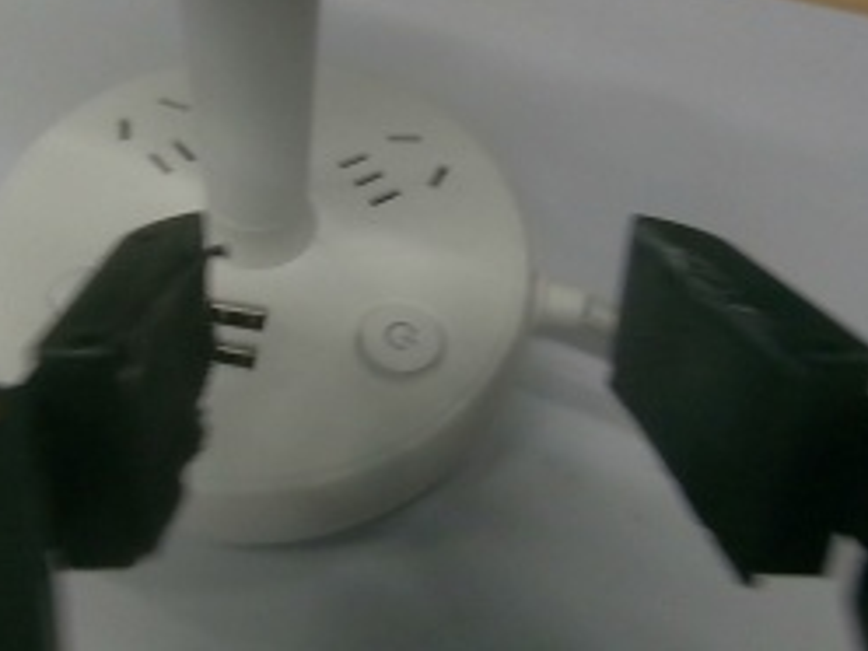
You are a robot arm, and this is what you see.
Guess how far the round power button is from the lens. (Unit: inches) Leave out the unit. 5.8
The round power button width? (Unit: inches) Leave out the unit. 0.6
How far is the white stem from where the picture was taken? (Unit: inches) Leave out the unit. 4.5
